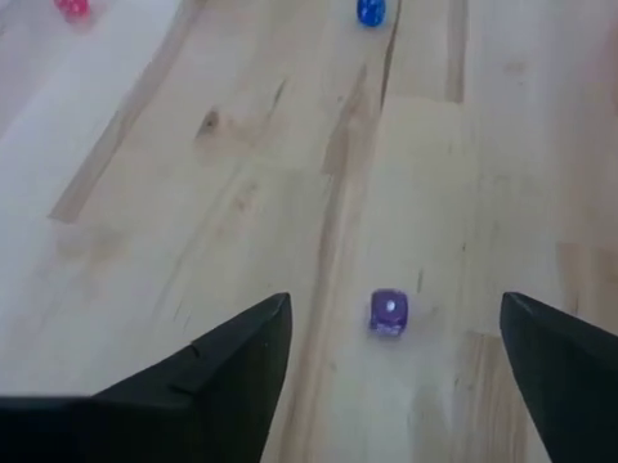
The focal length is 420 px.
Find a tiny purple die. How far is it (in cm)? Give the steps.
Location: (386, 313)
Edges: (386, 337), (391, 290)
Span in the image = √((391 − 386)² + (337 − 290)²) = 47 px
Real span ≈ 1.8 cm
Depth = focal length × real span ÷ span in the image = 420 × 1.8 ÷ 47 = 16.1 cm
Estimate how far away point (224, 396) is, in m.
0.07
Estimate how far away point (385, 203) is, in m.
0.19
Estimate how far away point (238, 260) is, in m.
0.17
